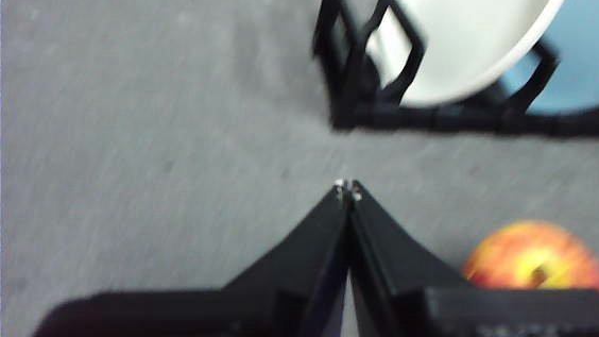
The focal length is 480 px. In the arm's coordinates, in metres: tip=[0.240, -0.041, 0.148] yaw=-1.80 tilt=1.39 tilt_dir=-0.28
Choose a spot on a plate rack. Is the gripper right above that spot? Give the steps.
Plate rack: at (458, 116)
Going straight down, the gripper lands: below the image
Offset right in the image ≈ 0.118 m
Offset up in the image ≈ 0.233 m
Image right, in the arm's axes = (cos(yaw), sin(yaw)) = (cos(-1.80), sin(-1.80)) = (-0.227, -0.974)
Image up, in the arm's axes = (-sin(yaw), cos(yaw)) = (0.974, -0.227)
Move = offset right × image right + offset up × image up = 0.118 × (-0.227, -0.974) + 0.233 × (0.974, -0.227) = (0.200, -0.168) m
New position = tip + move = (0.240, -0.041) + (0.200, -0.168) = (0.440, -0.209) m
Length of the move = √(0.200² + (-0.168)²) = 0.261 m
Lined up (within 0.02 m)? 0.261 ≥ 0.02, so no
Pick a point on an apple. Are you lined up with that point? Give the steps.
Apple: at (534, 256)
Going straight down, the gripper lands: below the image
Offset right in the image ≈ 0.110 m
Offset up in the image ≈ 0.062 m
Image right, in the arm's axes = (cos(yaw), sin(yaw)) = (cos(-1.80), sin(-1.80)) = (-0.227, -0.974)
Image up, in the arm's axes = (-sin(yaw), cos(yaw)) = (0.974, -0.227)
Move = offset right × image right + offset up × image up = 0.110 × (-0.227, -0.974) + 0.062 × (0.974, -0.227) = (0.035, -0.121) m
New position = tip + move = (0.240, -0.041) + (0.035, -0.121) = (0.275, -0.162) m
Length of the move = √(0.035² + (-0.121)²) = 0.126 m
Lined up (within 0.02 m)? 0.126 ≥ 0.02, so no
